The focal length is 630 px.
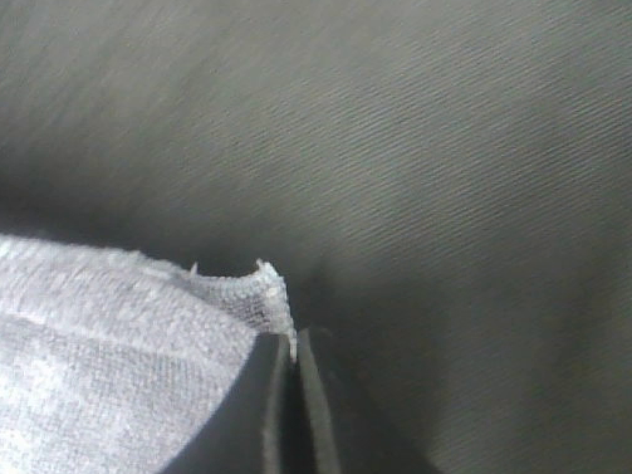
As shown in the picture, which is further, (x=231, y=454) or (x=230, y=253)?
(x=230, y=253)

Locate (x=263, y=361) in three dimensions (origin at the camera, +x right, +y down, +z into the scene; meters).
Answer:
(-0.009, 0.020, 0.103)

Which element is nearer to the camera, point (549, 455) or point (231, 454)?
point (231, 454)

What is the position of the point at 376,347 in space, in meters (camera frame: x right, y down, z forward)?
(0.019, 0.036, 0.205)

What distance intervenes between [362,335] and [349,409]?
4.61 inches

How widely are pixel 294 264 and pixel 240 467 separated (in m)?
0.133

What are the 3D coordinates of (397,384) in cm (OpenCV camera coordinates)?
(2.6, 4.7, 20.5)

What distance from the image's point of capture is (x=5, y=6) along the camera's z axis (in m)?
0.205

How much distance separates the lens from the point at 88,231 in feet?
0.659

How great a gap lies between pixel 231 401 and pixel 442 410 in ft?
0.426

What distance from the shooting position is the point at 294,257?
206mm

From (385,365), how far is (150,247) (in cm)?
8.5

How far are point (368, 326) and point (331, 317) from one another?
1.3 cm

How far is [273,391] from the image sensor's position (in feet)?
0.307

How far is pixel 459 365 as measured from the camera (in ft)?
0.680

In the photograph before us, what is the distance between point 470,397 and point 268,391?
130 millimetres

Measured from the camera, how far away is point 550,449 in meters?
0.207

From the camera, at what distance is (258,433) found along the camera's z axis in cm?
8.2

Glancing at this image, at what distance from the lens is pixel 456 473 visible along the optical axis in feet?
0.668

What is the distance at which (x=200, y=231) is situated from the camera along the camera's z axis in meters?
0.204
